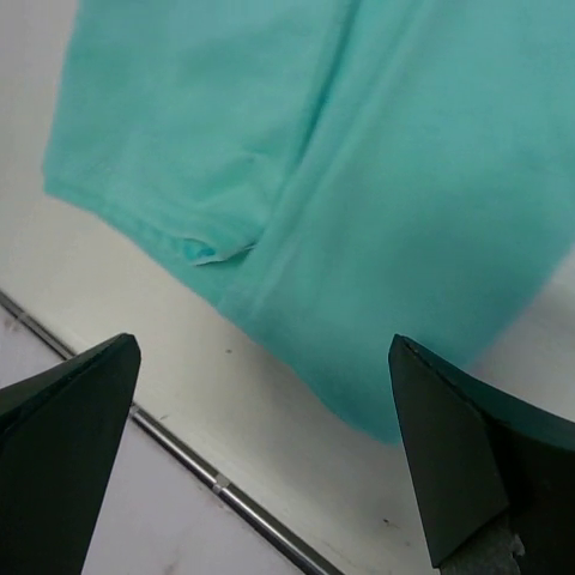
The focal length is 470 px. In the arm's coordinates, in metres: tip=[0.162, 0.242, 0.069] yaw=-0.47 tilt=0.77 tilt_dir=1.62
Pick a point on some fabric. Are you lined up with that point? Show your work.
Fabric: pixel (358, 173)
Spot straight below the gripper: (327, 305)
Offset right in the image ~ 0.012 m
Offset up in the image ~ 0.054 m
Image right, in the arm's axes = (cos(yaw), sin(yaw)) = (cos(-0.47), sin(-0.47)) = (0.892, -0.453)
Image up, in the arm's axes = (-sin(yaw), cos(yaw)) = (0.453, 0.892)
Move = offset right * image right + offset up * image up = 0.012 * (0.892, -0.453) + 0.054 * (0.453, 0.892) = (0.035, 0.043) m
Goal = tip + move = (0.162, 0.242) + (0.035, 0.043) = (0.197, 0.285) m
Distance to move = sqrt(0.035**2 + 0.043**2) = 0.055 m
Lined up (within 0.02 m)? 0.055 >= 0.02, so no
